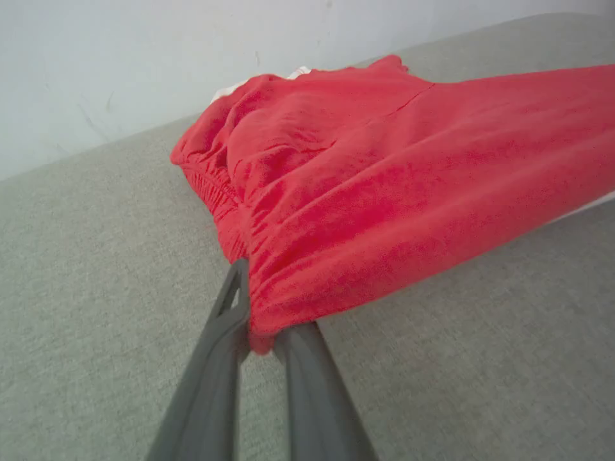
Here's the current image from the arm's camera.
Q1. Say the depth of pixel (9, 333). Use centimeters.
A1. The camera is 16.3 centimeters from pixel (9, 333).

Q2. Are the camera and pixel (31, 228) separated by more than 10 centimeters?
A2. Yes

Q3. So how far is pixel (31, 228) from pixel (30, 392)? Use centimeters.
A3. 13.7 centimeters or so.

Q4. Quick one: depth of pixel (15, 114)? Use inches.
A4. I'd estimate 12.8 inches.

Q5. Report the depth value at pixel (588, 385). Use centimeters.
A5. Approximately 13.6 centimeters.

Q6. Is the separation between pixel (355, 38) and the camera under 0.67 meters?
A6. Yes

